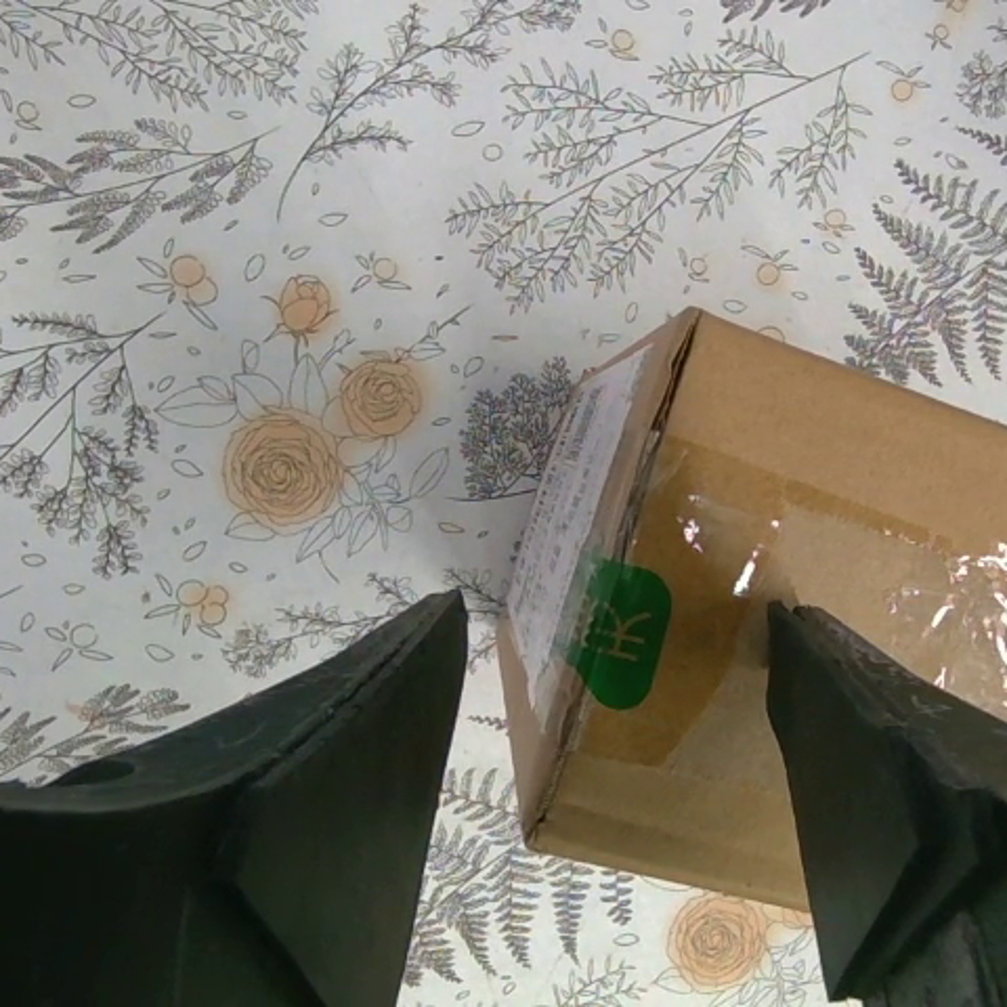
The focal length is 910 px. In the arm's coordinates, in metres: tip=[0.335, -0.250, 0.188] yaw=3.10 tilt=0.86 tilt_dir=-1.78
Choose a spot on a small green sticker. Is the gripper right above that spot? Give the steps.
Small green sticker: pixel (617, 649)
Spot straight below the gripper: (612, 626)
Error right in the picture ≈ 0.000 m
Error up in the picture ≈ -0.004 m
Picture right, in the arm's axes = (cos(yaw), sin(yaw)) = (cos(3.10), sin(3.10)) = (-0.999, 0.042)
Picture up, in the arm's axes = (-sin(yaw), cos(yaw)) = (-0.042, -0.999)
Move = error right * picture right + error up * picture up = 0.000 * (-0.999, 0.042) + (-0.004) * (-0.042, -0.999) = (0.000, 0.004) m
New position = tip + move = (0.335, -0.250) + (0.000, 0.004) = (0.335, -0.246) m
Distance to move = sqrt(0.000^2 + 0.004^2) = 0.004 m
Lined up (within 0.02 m)? 0.004 < 0.02, so yes
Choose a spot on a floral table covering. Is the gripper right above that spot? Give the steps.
Floral table covering: pixel (198, 263)
Spot straight below the gripper: (612, 626)
Error right in the picture ≈ -0.107 m
Error up in the picture ≈ 0.097 m
Picture right, in the arm's axes = (cos(yaw), sin(yaw)) = (cos(3.10), sin(3.10)) = (-0.999, 0.042)
Picture up, in the arm's axes = (-sin(yaw), cos(yaw)) = (-0.042, -0.999)
Move = error right * picture right + error up * picture up = -0.107 * (-0.999, 0.042) + 0.097 * (-0.042, -0.999) = (0.103, -0.101) m
New position = tip + move = (0.335, -0.250) + (0.103, -0.101) = (0.438, -0.351) m
Distance to move = sqrt(0.103^2 + (-0.101)^2) = 0.144 m
Lined up (within 0.02 m)? 0.144 >= 0.02, so no
